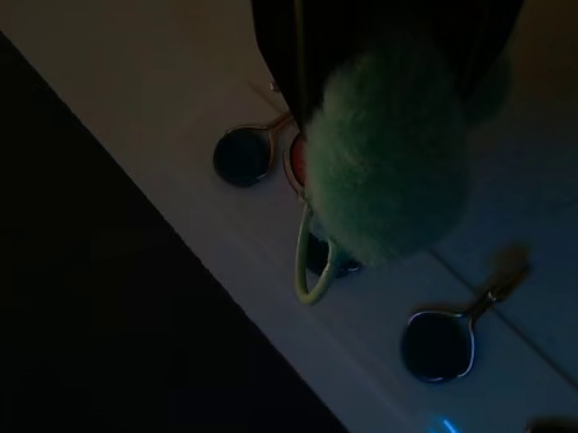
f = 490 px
The estimated depth of the spot at <114, 180> from the camera is 24 cm.
The distance separating the spot at <114, 180> and the spot at <415, 413> is roughly 17 cm.
By my estimate, the spot at <193, 149> is 22 cm from the camera.
